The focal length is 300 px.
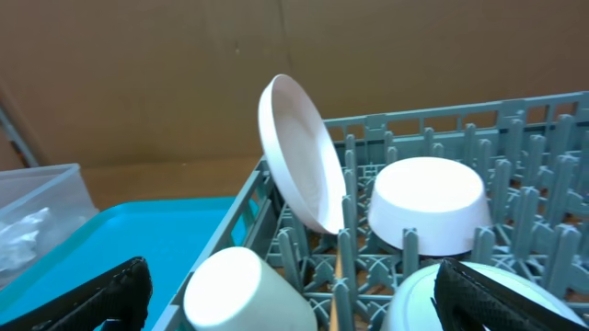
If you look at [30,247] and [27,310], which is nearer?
[27,310]

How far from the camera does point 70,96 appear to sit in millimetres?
731

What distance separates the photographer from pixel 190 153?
72.2cm

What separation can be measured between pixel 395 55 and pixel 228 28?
31.1 cm

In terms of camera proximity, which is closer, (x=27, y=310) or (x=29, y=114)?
(x=27, y=310)

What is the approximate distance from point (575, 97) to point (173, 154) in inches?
29.77

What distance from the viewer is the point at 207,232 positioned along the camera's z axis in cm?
43.8

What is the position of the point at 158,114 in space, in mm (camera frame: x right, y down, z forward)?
(-309, -116, 692)

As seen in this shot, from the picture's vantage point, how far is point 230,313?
0.169 meters

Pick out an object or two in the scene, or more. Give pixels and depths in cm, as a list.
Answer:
- cup (241, 290): 17.9 cm

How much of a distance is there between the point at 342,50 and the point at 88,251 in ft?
1.744

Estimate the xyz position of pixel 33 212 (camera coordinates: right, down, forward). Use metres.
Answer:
(-0.365, 0.069, 0.418)

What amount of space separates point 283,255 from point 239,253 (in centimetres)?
6.9

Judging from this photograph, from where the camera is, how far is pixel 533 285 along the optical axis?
6.66 inches

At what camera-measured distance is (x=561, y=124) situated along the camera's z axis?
15.16 inches

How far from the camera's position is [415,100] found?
0.558 m

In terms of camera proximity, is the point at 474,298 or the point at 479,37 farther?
the point at 479,37

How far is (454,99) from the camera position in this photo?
21.44 inches
